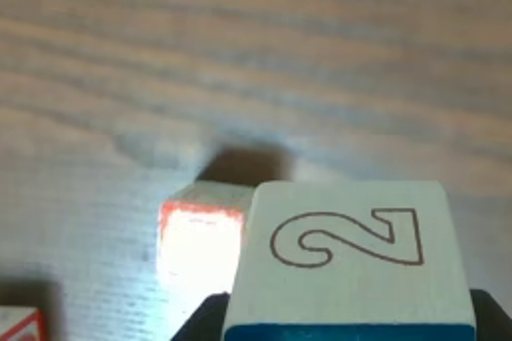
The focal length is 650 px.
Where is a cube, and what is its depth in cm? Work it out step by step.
Position in the image: (350, 318)
Opposite edges: (225, 324), (473, 324)
Span in the image = 473 - 225 = 248 px
Actual span ≈ 2.8 cm
Depth = focal length * actual span / span in the image = 650 * 2.8 / 248 = 7.3 cm
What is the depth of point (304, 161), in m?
0.242
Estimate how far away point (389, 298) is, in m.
0.077
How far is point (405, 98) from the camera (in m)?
0.233
